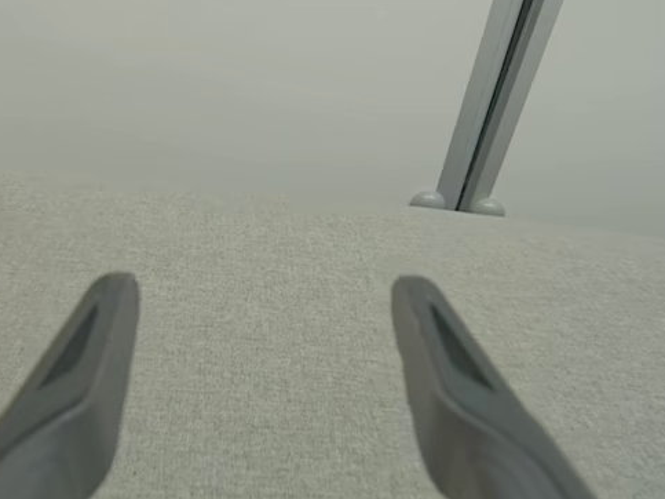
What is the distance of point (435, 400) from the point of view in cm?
8.1

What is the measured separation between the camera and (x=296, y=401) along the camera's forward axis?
0.873 feet

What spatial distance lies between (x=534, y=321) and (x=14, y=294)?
0.829 feet

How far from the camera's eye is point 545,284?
0.38 m

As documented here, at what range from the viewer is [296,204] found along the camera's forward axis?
429mm

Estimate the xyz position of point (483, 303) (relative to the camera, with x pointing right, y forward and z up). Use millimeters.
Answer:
(77, 353, -29)

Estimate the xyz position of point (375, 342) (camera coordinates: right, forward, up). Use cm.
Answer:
(1.9, 30.8, -4.3)

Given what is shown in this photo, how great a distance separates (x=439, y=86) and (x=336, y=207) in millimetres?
337

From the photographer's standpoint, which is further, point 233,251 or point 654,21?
point 654,21

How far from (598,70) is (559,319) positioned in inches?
17.94

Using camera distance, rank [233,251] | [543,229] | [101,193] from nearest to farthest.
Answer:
[233,251] < [101,193] < [543,229]

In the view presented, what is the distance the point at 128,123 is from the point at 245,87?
0.13 metres

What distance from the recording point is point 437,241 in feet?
1.35

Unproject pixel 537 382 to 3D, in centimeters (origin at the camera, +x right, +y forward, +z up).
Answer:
(9.0, 30.2, -5.9)

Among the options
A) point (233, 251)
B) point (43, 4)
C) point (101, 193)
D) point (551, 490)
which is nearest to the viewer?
point (551, 490)

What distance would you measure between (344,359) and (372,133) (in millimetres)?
475

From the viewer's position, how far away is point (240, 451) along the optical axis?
0.24 metres

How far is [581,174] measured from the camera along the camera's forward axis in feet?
2.56

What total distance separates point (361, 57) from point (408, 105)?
74 millimetres

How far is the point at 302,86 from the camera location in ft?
2.29

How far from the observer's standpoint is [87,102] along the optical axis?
2.265ft

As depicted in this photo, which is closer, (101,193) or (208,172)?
(101,193)

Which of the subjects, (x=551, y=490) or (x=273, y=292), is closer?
(x=551, y=490)
